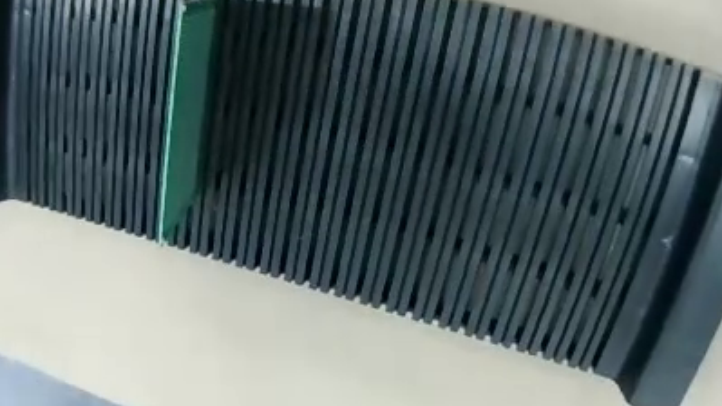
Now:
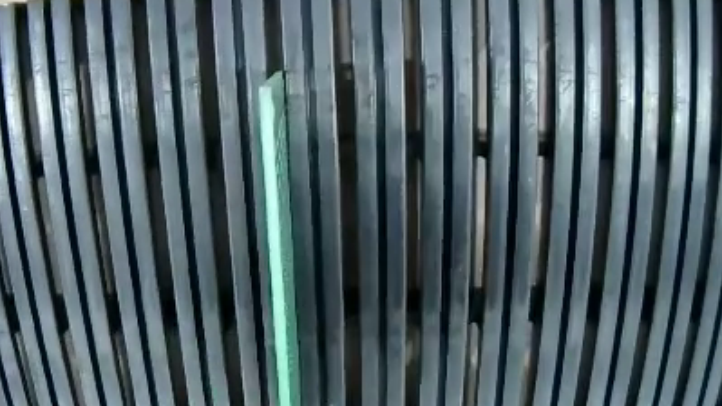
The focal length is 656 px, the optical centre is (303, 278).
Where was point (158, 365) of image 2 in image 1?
[143, 117]
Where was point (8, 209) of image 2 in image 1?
[98, 34]
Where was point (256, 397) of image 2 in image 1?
[181, 143]
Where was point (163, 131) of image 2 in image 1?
[166, 15]
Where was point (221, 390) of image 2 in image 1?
[167, 136]
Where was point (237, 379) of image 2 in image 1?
hidden
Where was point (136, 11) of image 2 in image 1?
out of view
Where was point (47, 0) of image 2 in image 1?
out of view
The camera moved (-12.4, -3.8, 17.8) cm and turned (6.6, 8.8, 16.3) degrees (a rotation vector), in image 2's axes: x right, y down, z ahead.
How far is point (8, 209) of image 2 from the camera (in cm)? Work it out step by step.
In image 1: (98, 34)
Lens distortion: too large to triangulate
Depth by eye ~ 16.0 cm
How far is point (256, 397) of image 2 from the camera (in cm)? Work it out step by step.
In image 1: (181, 143)
Lens distortion: small
With the camera's turn undone = (181, 143) rotated by (-6.6, -8.8, -16.3) degrees = (53, 270)
Parallax in x = 53 - 256 = -203 px
Pixels from centre = 53 - 303 = -250 px
Depth = (focal length * move right - pixels from centre * move ahead) / parallax = (656 * (-12.4) - (-250) * 17.8) / (-203) = (-8134.4 - (-4450)) / (-203) = -3684.4 / (-203) = 18.1 cm
